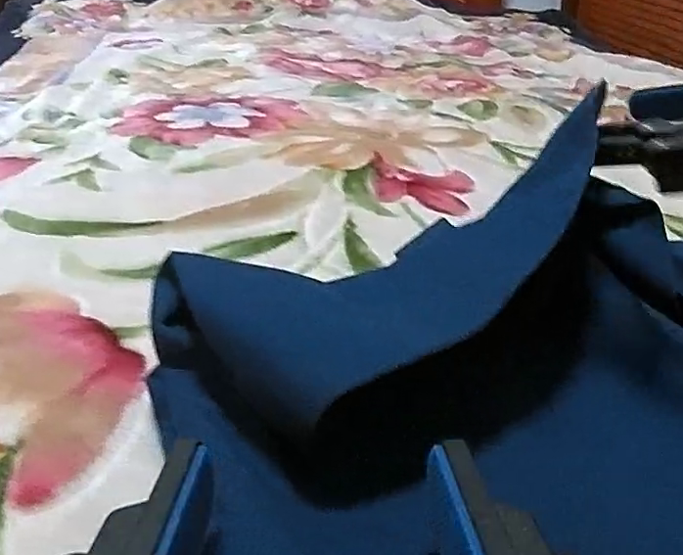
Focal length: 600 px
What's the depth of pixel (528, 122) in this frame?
Depth: 68.1 centimeters.
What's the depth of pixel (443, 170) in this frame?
Depth: 52.2 centimeters.
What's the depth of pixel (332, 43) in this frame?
Depth: 109.8 centimeters.
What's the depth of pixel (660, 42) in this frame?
Depth: 125.2 centimeters.
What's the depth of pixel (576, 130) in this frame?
Depth: 25.0 centimeters.
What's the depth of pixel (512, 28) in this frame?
Depth: 145.9 centimeters.
